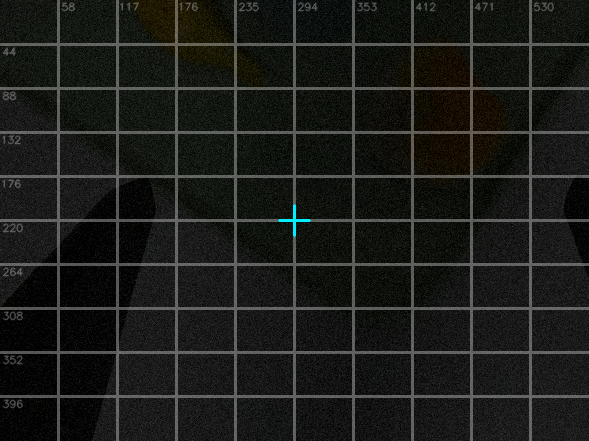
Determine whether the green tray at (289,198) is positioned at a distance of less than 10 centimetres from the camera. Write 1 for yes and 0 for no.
0
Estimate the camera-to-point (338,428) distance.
~24.3 centimetres
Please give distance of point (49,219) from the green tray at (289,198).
~12.9 centimetres
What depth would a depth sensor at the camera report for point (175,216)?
~26.8 centimetres
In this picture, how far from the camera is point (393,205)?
~24.2 centimetres
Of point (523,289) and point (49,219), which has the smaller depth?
point (523,289)
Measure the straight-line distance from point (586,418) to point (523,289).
~5.8 centimetres
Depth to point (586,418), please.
~22.0 centimetres
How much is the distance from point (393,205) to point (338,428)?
~10.4 centimetres
